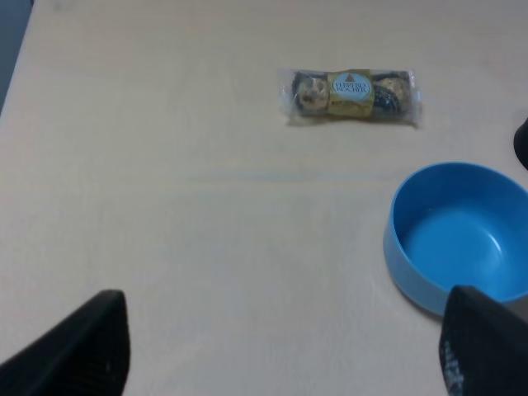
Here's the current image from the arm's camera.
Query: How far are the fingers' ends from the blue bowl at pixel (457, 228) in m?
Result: 0.309 m
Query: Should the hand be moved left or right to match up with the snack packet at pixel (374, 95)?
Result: Right
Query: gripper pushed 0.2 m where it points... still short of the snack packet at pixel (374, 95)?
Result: Yes
